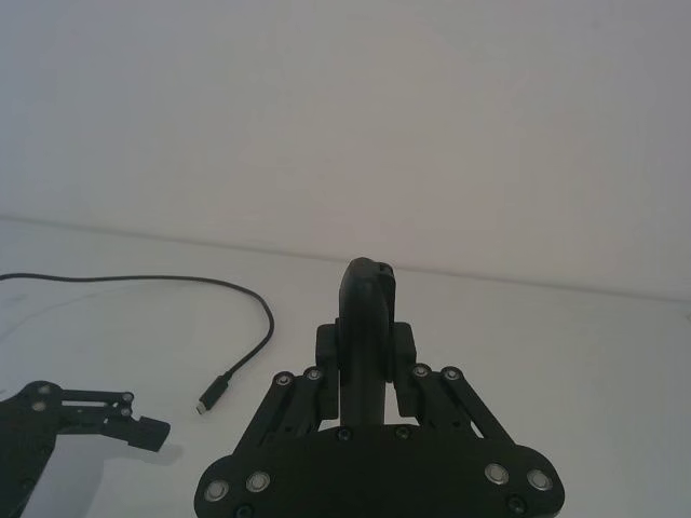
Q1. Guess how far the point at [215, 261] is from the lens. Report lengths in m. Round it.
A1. 0.56 metres

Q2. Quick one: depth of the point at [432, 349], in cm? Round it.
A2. 39 centimetres

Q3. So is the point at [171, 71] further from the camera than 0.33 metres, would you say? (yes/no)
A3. yes

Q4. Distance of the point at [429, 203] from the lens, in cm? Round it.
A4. 55 centimetres

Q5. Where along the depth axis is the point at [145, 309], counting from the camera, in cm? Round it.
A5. 44 centimetres

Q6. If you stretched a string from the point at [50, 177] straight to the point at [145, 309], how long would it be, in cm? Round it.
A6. 38 centimetres

